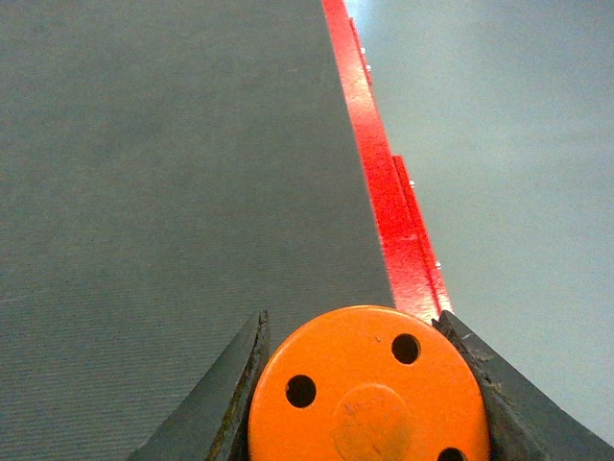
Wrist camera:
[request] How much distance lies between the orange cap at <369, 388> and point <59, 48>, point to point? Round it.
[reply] Roughly 59 cm in a straight line.
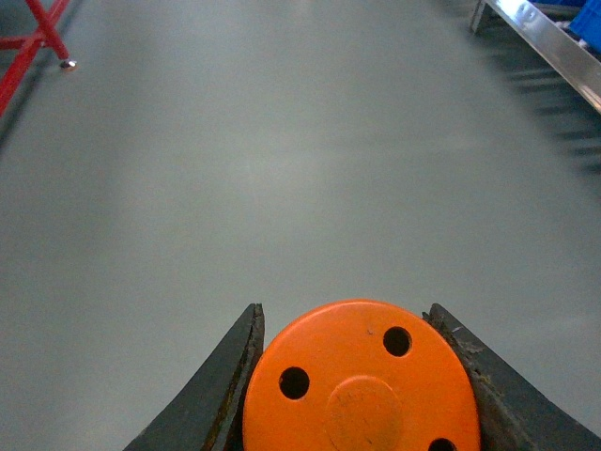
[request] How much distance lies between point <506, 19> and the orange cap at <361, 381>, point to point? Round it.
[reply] Roughly 199 cm in a straight line.
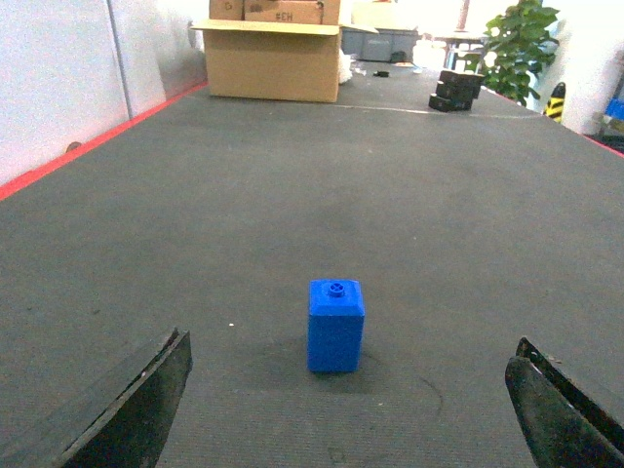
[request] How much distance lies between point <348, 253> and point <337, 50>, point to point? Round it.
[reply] Roughly 98 cm in a straight line.
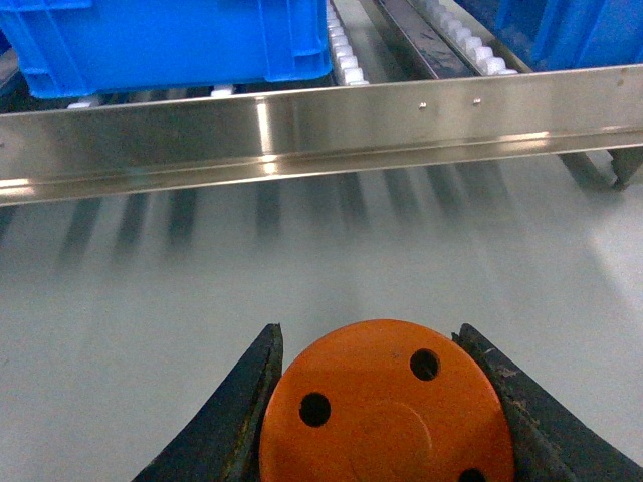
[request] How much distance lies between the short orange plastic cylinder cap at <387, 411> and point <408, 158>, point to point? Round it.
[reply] Roughly 43 cm in a straight line.
